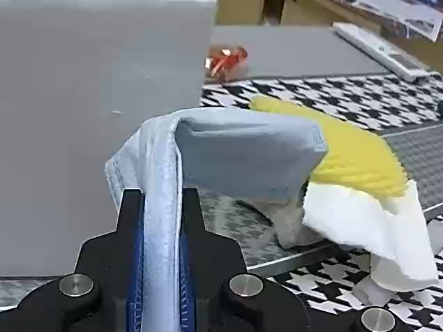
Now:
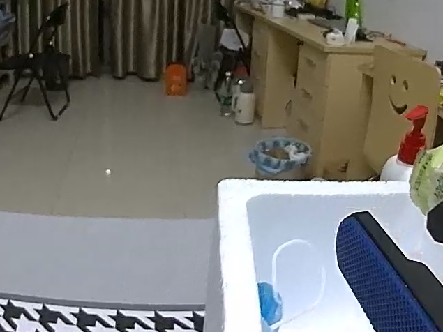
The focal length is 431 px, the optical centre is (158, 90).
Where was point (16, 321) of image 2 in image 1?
out of view
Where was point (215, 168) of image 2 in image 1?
hidden
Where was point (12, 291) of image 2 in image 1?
out of view
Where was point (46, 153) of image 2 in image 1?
out of view
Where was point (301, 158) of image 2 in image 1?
hidden
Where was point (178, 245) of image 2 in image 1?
out of view
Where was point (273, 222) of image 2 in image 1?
out of view
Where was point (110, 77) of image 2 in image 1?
out of view
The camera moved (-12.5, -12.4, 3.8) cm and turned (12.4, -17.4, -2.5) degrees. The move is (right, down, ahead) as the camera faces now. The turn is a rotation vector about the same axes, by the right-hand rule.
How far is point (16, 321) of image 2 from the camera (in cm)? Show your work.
Same point in image 1: out of view, so can't triangulate
Estimated depth ~ 34.4 cm
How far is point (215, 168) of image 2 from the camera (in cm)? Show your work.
Same point in image 1: hidden, so can't triangulate
Estimated depth ~ 227.9 cm
